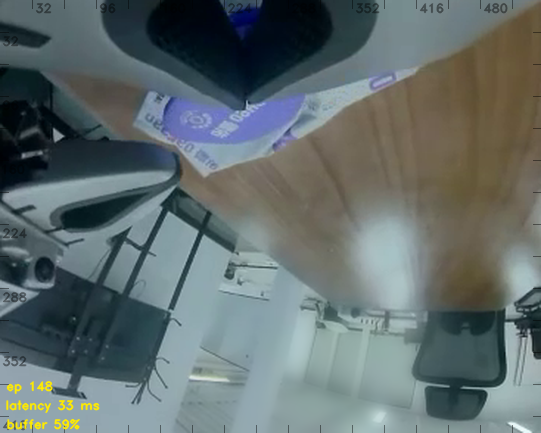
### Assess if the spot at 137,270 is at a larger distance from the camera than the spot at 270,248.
Yes

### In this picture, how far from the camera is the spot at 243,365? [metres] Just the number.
2.262

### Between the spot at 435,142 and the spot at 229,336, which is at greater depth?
spot at 229,336

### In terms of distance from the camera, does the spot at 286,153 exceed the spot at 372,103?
Yes

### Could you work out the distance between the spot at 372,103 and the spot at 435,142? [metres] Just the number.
0.067

